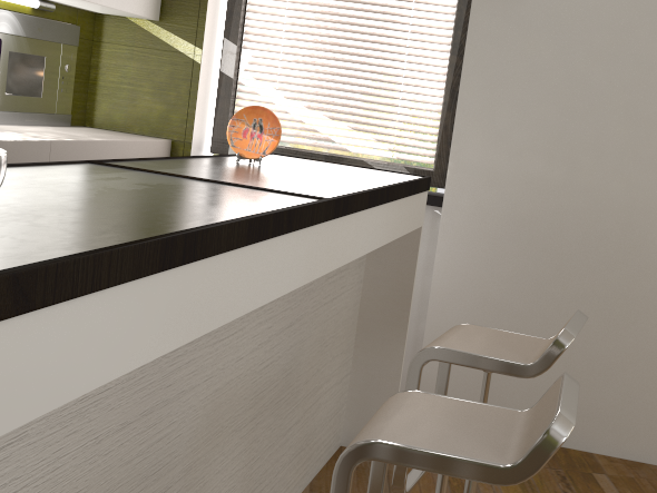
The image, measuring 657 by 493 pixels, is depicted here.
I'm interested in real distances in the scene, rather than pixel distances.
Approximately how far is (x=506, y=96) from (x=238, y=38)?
1.38 meters

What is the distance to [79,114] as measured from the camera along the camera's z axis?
15.9 ft

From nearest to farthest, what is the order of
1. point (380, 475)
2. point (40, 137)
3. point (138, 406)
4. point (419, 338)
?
1. point (138, 406)
2. point (380, 475)
3. point (40, 137)
4. point (419, 338)

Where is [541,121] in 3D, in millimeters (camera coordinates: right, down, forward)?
(921, -539, 4202)

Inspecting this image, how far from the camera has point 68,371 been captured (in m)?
1.30

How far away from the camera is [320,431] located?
364 centimetres

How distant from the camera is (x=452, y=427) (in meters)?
2.03

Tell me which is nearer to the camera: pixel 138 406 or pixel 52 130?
pixel 138 406

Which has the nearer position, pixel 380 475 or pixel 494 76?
pixel 380 475

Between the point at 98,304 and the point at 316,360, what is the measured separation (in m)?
2.10

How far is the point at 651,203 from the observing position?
4115mm

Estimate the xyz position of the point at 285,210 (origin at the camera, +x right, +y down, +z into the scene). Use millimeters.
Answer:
(-88, -74, 2071)

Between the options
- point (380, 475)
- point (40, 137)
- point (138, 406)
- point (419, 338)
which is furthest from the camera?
point (419, 338)

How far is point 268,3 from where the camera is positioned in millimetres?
4795

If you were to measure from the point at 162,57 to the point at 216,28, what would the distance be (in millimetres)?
300

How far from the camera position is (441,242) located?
4.38 m

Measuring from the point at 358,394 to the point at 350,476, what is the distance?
6.81ft

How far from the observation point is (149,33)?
4.76 metres

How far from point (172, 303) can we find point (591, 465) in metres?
3.00

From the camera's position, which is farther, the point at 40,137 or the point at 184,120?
the point at 184,120

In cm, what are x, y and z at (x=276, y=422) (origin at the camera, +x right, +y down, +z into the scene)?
(-16, 54, 305)

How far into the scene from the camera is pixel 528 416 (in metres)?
2.13

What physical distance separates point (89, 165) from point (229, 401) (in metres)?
0.70
